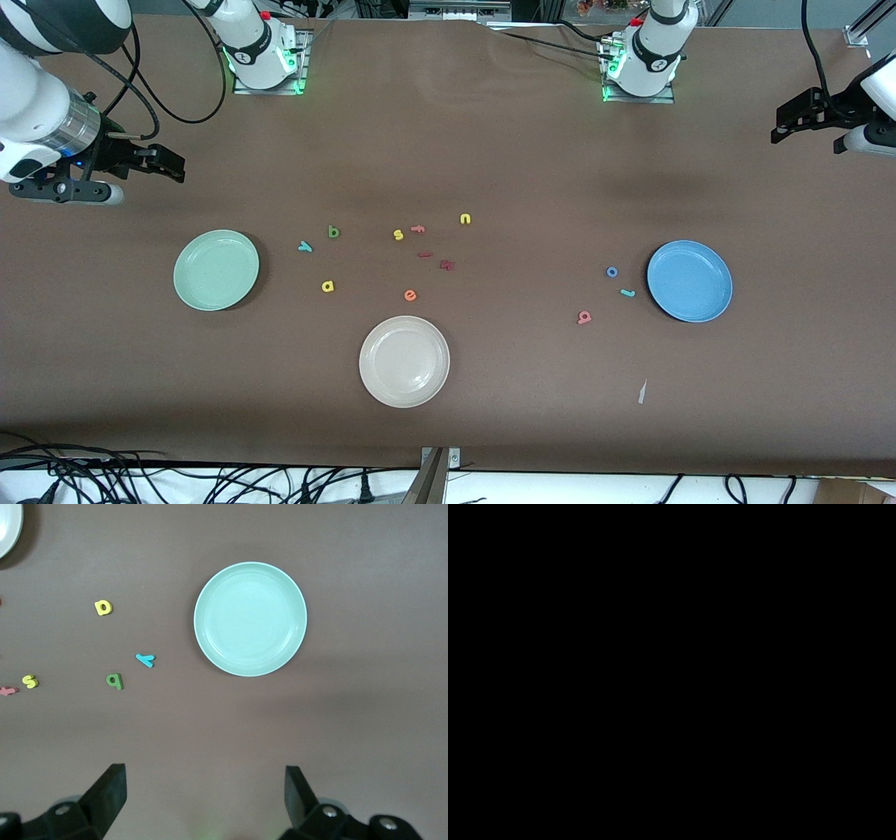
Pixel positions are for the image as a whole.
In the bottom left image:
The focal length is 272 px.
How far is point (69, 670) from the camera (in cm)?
51.3
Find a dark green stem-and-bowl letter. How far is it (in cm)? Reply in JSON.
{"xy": [115, 680], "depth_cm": 52.0}
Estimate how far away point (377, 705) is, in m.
0.548
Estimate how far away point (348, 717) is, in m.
0.553
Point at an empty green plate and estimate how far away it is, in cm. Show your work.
Pixel: (250, 619)
Endpoints: (250, 562), (250, 677)
Apparent span = 677 - 562 = 115 px
Real span: about 20.0 cm
Depth = focal length * real span / apparent span = 272 * 20.0 / 115 = 47.3 cm
